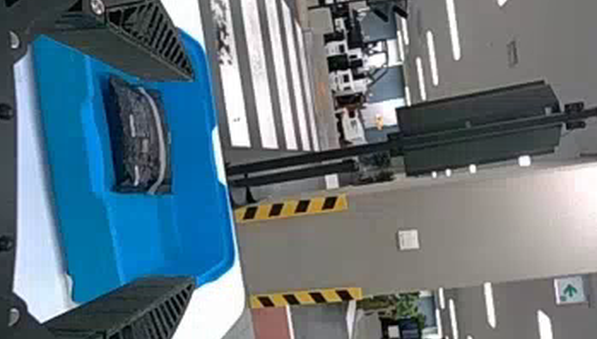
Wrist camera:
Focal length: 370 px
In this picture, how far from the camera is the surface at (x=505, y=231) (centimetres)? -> 226.5 centimetres
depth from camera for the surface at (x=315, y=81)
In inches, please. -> 287.1 inches
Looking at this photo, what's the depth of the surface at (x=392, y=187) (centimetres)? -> 252.7 centimetres
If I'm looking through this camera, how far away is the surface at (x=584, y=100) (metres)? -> 2.734 metres
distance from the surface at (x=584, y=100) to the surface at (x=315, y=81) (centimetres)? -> 507.4 centimetres
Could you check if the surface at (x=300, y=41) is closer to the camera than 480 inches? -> yes
